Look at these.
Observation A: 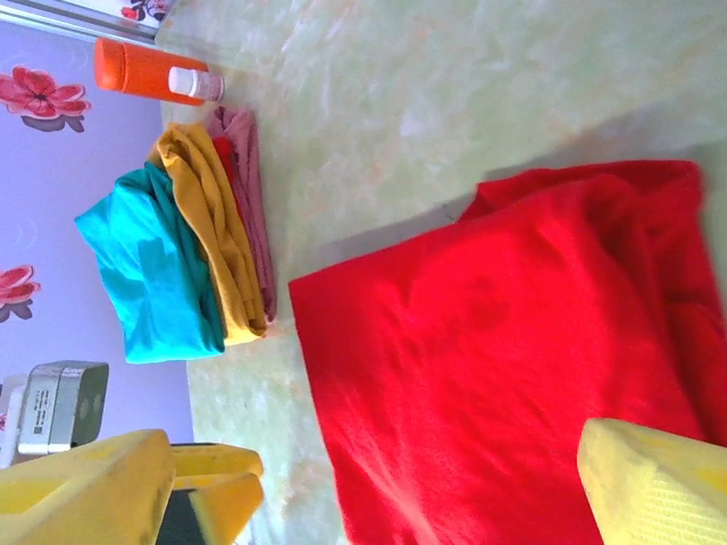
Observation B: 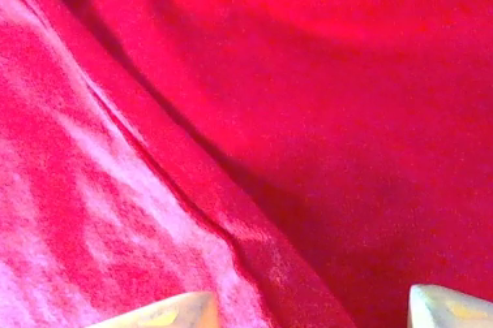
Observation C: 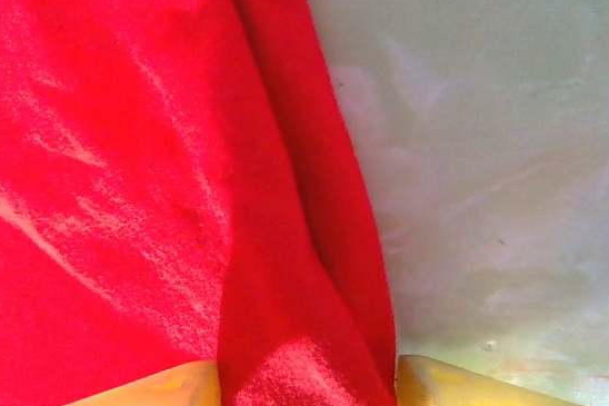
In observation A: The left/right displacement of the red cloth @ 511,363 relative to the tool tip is 2.5 in right.
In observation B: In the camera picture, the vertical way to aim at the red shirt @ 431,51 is up.
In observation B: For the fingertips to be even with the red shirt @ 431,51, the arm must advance 1.4 in.
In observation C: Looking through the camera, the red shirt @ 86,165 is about 3.8 in away.
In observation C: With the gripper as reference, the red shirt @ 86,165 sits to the left.
